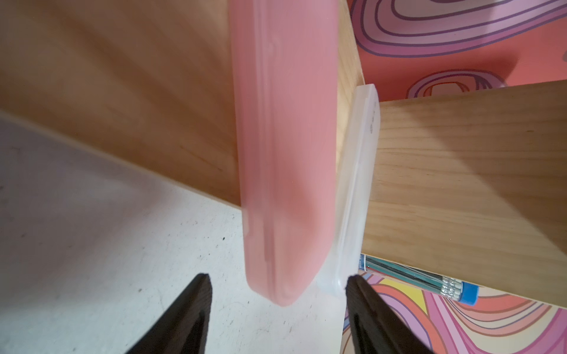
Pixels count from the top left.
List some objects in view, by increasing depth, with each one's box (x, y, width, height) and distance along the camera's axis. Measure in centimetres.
- wooden board: [0, 0, 364, 206], 5.5 cm
- wooden board: [363, 81, 204, 226], 20.1 cm

